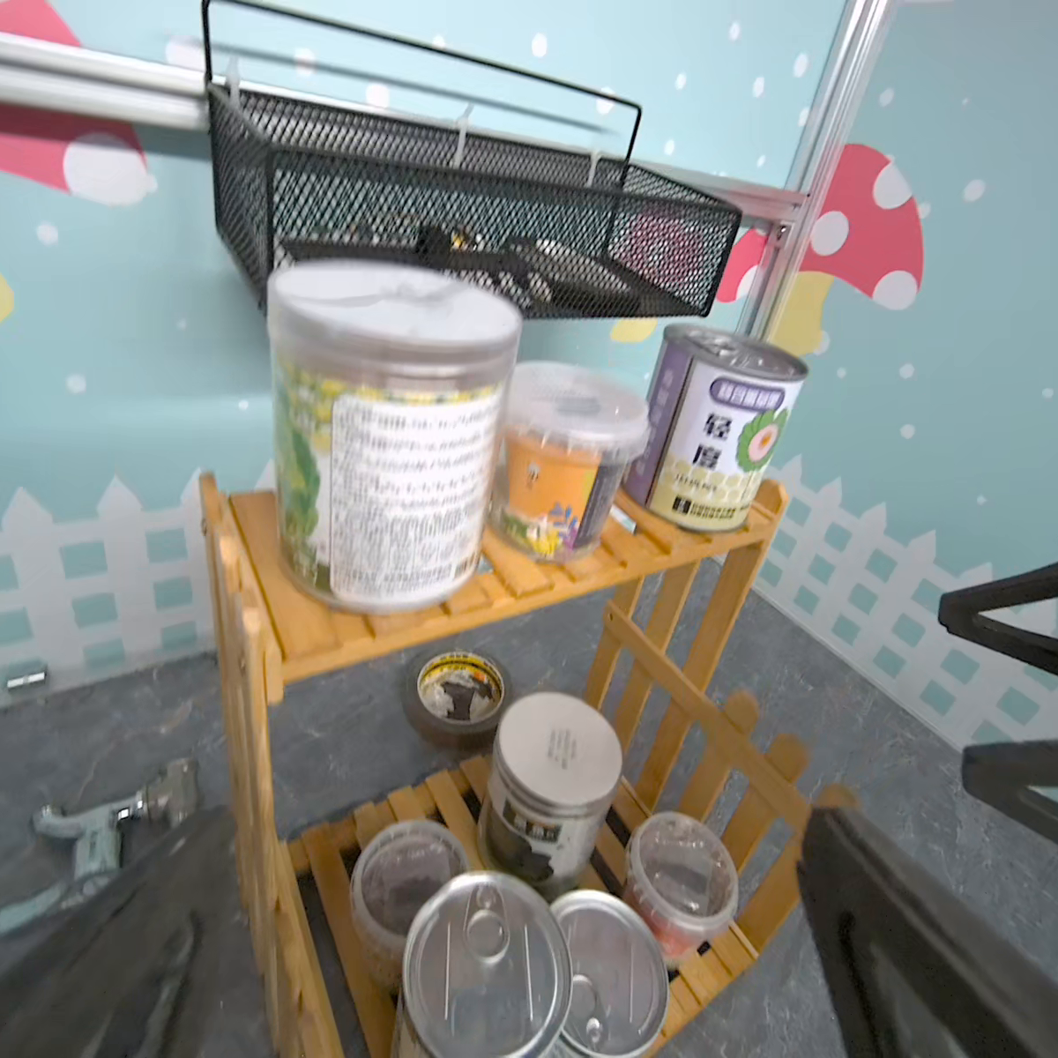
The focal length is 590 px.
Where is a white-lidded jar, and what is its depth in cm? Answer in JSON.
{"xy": [393, 339], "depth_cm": 17.0}
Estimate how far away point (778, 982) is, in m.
0.404
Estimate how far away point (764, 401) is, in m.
0.281
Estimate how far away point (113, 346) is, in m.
0.433
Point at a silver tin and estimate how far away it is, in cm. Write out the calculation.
Location: (488, 972)
Edges: (404, 964), (569, 964)
Span in the image = 569 - 404 = 165 px
Real span ≈ 7.3 cm
Depth = focal length · real span / span in the image = 590 · 7.3 / 165 = 26.1 cm
